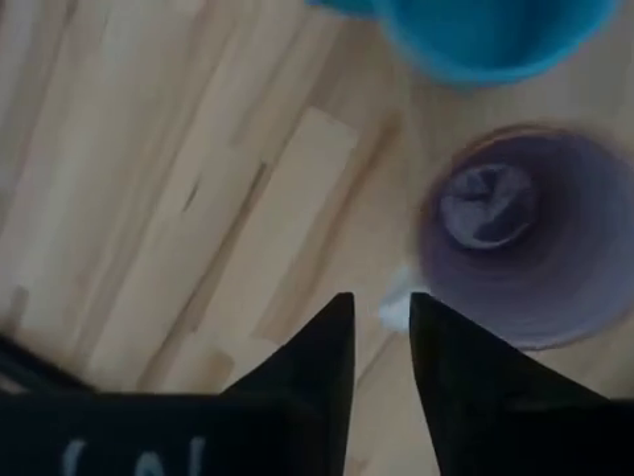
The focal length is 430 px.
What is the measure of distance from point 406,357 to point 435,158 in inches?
6.30

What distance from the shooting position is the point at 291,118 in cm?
29.9

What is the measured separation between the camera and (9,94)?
1.088 feet

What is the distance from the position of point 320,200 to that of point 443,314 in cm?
22.5

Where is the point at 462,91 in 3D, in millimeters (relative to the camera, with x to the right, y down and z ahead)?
(81, -81, 232)

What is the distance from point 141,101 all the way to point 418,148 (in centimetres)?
20.2

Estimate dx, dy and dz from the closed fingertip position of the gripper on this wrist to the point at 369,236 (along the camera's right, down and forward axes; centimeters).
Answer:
(2.0, -2.2, 19.9)

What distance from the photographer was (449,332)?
79mm

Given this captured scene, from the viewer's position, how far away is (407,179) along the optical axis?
0.964 feet

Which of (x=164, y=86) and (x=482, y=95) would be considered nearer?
(x=482, y=95)

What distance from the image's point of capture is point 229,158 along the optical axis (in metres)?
0.313

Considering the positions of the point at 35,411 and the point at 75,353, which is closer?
the point at 35,411

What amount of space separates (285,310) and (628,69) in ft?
0.875

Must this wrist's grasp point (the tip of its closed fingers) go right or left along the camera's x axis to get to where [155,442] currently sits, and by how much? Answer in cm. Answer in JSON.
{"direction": "left", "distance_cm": 3.2}

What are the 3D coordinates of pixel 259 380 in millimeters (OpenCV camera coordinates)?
(-9, 21, 65)

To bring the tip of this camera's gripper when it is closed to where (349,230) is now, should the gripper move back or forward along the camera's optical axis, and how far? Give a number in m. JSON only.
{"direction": "forward", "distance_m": 0.201}

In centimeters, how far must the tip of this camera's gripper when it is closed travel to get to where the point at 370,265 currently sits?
20.5

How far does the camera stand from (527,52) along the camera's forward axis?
14.4 centimetres

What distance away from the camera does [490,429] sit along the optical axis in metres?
0.059

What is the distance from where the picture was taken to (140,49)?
1.007 ft

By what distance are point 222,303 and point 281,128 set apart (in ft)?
0.465

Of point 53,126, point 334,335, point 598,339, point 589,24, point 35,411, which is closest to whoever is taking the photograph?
point 35,411

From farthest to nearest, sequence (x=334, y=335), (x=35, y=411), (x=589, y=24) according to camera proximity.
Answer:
1. (x=589, y=24)
2. (x=334, y=335)
3. (x=35, y=411)

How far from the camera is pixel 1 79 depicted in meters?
0.330

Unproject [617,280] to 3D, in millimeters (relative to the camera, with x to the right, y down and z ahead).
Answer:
(108, 15, 144)

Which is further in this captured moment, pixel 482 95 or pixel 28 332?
pixel 28 332

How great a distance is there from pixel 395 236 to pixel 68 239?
25.7 centimetres
